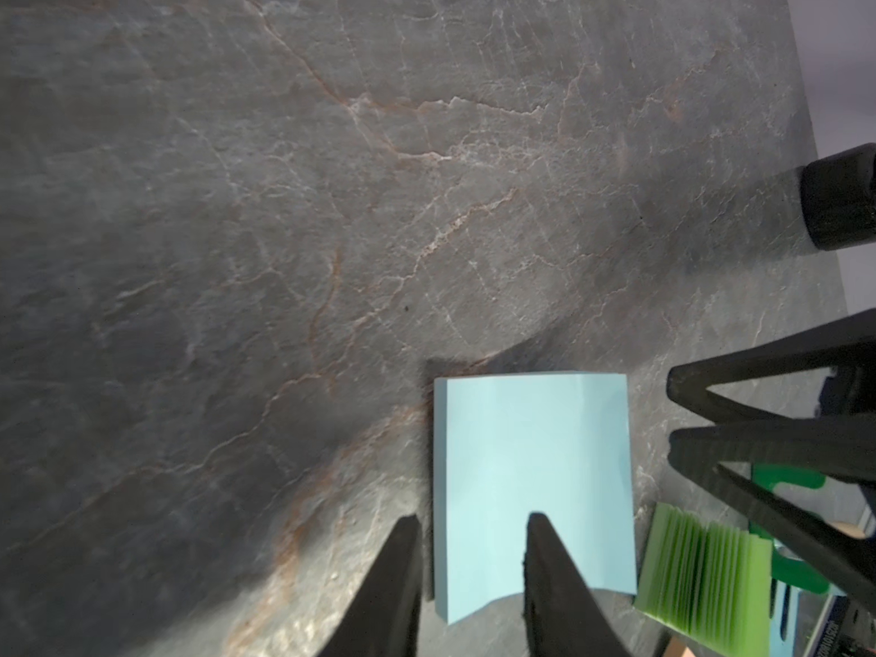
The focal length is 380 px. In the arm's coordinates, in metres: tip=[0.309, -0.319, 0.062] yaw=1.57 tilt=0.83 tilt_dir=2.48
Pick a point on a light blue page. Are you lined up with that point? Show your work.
Light blue page: at (529, 433)
Spot straight below the gripper: (397, 496)
Gap right in the image ≈ 0.050 m
Gap up in the image ≈ 0.017 m
Image right, in the arm's axes = (cos(yaw), sin(yaw)) = (cos(1.57), sin(1.57)) = (0.001, 1.000)
Image up, in the arm's axes = (-sin(yaw), cos(yaw)) = (-1.000, 0.001)
Move = gap right × image right + gap up × image up = 0.050 × (0.001, 1.000) + 0.017 × (-1.000, 0.001) = (-0.017, 0.050) m
New position = tip + move = (0.309, -0.319) + (-0.017, 0.050) = (0.292, -0.269) m
Length of the move = √((-0.017)² + 0.050²) = 0.053 m
Lined up (within 0.02 m)? 0.053 ≥ 0.02, so no
